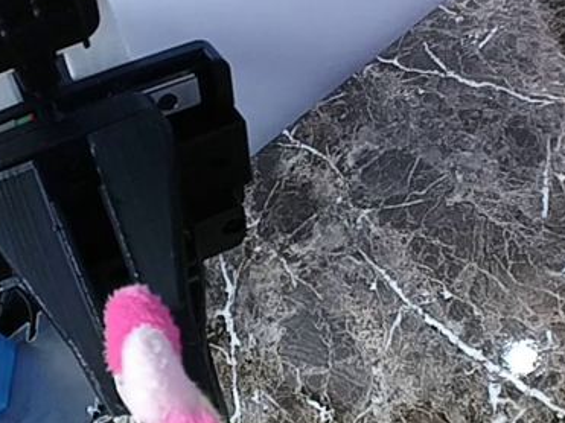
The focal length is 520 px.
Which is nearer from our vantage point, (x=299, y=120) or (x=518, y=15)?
(x=518, y=15)

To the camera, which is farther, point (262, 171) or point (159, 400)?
point (262, 171)

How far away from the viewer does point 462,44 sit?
585 millimetres

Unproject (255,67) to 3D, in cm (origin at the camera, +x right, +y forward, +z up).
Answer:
(-3.5, 68.7, 19.4)

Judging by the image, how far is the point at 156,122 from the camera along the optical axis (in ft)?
0.400

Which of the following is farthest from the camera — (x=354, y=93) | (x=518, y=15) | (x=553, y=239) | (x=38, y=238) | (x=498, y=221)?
(x=354, y=93)

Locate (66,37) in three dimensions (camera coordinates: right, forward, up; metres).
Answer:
(-0.044, 0.096, 0.036)

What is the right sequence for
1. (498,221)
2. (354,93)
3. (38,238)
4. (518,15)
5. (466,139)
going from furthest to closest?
(354,93)
(518,15)
(466,139)
(498,221)
(38,238)

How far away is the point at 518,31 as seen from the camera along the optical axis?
538mm

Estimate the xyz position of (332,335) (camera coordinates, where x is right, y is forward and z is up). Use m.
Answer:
(0.044, 0.441, -0.107)

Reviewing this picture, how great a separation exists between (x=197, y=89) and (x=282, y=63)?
1.880ft

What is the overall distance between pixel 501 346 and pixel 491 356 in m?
0.011

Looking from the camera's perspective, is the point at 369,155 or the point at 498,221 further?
the point at 369,155

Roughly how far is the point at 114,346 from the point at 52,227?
41 mm

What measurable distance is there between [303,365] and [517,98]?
32.9cm

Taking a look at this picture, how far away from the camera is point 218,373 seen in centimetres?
48.7

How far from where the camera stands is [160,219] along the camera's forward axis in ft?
0.371

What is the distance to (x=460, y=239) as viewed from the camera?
425mm

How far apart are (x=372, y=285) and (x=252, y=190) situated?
0.247 m

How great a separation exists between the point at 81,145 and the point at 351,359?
0.343 m

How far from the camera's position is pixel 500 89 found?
0.501 m

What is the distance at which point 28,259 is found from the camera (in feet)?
0.347

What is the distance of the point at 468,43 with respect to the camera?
57.8cm
